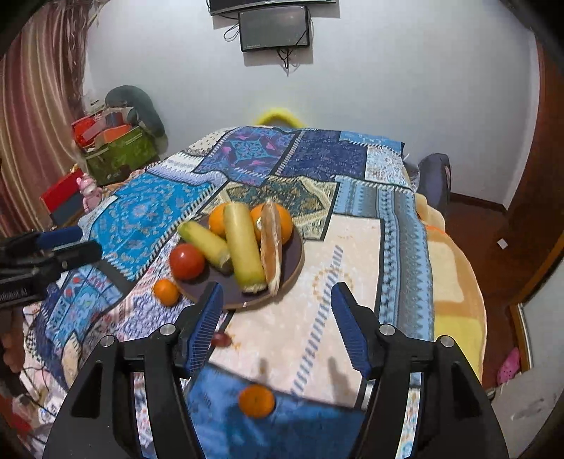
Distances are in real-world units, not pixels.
distance from the spot at 108,249 to the spot at 452,148?
Answer:
About 182.6 centimeters
Less than 60 centimeters between the lens and the spot at 242,266? Reply YES or NO.
Answer:
YES
Please tell me whether the spot at 140,137 or the spot at 448,269 is farther from the camera.
Answer:
The spot at 140,137
distance from camera to the spot at 260,367?
Answer:
About 19.8 centimeters
How far is the spot at 260,367 to the spot at 448,269?
Answer:
About 30.5 centimeters
